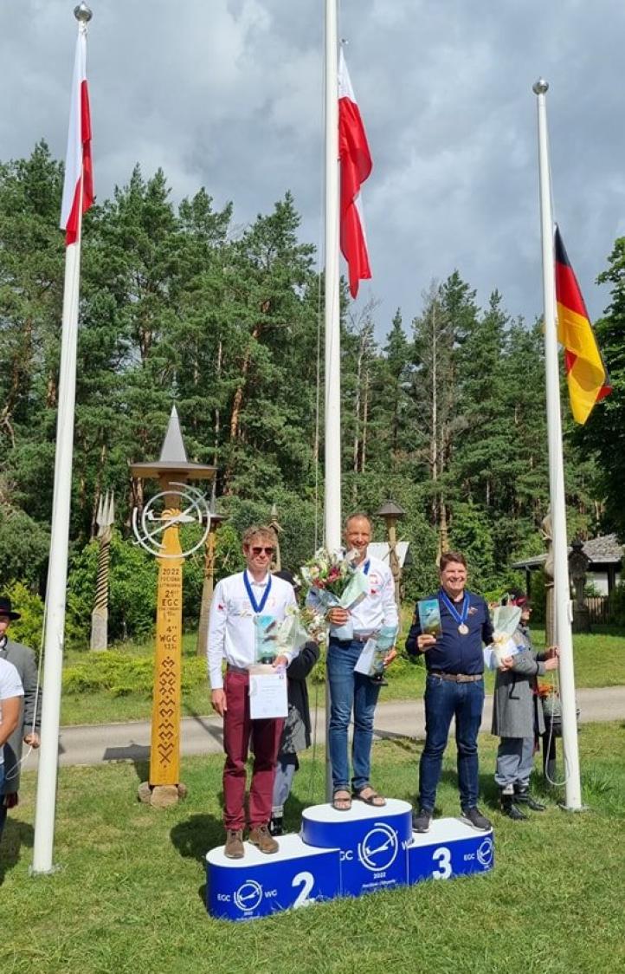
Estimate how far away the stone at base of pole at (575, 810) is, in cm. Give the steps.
Edges: (558, 806), (588, 809)
Actual size ≈ 26.1 cm
Size in the image = √((588 − 558)² + (809 − 806)²) = 30 px
Focal length ≈ 770 px
Distance = focal length × actual size ÷ size in the image = 770 × 26.1 ÷ 30 = 669.9 cm
